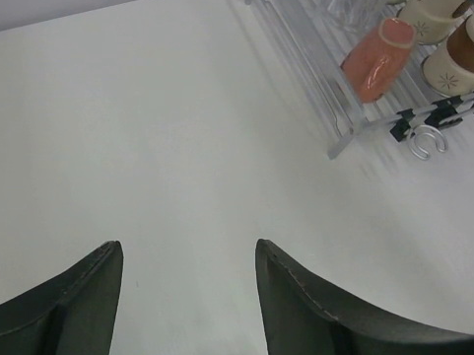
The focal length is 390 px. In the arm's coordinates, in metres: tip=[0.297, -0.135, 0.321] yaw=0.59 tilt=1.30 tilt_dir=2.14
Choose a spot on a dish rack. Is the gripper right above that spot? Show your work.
Dish rack: at (413, 111)
Where the gripper would land: (177, 333)
Gap right in the picture ≈ 0.283 m
Gap up in the picture ≈ 0.248 m
Picture right, in the arm's axes = (cos(yaw), sin(yaw)) = (cos(0.59), sin(0.59)) = (0.831, 0.556)
Picture up, in the arm's axes = (-sin(yaw), cos(yaw)) = (-0.556, 0.831)
Move = gap right × picture right + gap up × picture up = 0.283 × (0.831, 0.556) + 0.248 × (-0.556, 0.831) = (0.097, 0.363) m
New position = tip + move = (0.297, -0.135) + (0.097, 0.363) = (0.394, 0.228) m
Distance to move = √(0.097² + 0.363²) = 0.376 m
Lined up (within 0.02 m)? 0.376 ≥ 0.02, so no
